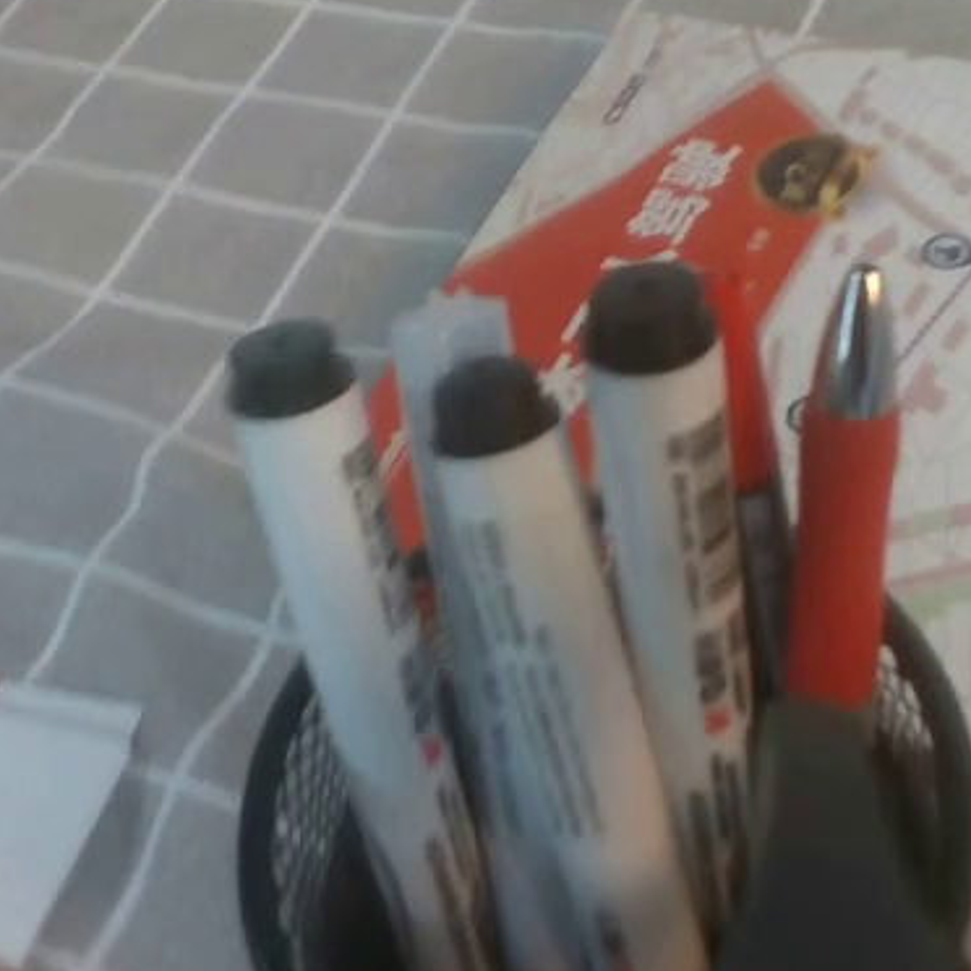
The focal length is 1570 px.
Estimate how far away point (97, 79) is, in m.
0.474
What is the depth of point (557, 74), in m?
0.435
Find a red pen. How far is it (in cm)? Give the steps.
Pixel: (839, 531)
Opposite edges: (799, 486), (890, 490)
Span in the image = sqrt((890 - 799)^2 + (490 - 486)^2) = 91 px
Real span: about 1.1 cm
Distance from the camera = focal length * real span / span in the image = 1570 * 1.1 / 91 = 19.0 cm
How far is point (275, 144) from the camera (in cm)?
44.0
